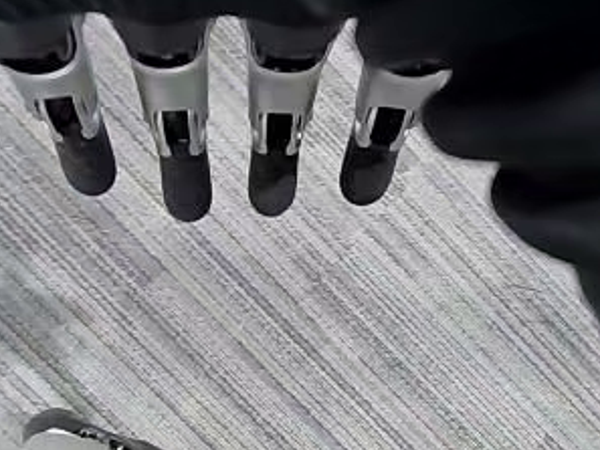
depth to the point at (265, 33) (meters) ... 0.125
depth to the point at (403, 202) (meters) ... 0.603
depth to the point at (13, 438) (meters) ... 0.464
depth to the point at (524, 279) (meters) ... 0.620
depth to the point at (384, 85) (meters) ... 0.144
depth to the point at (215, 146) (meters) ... 0.564
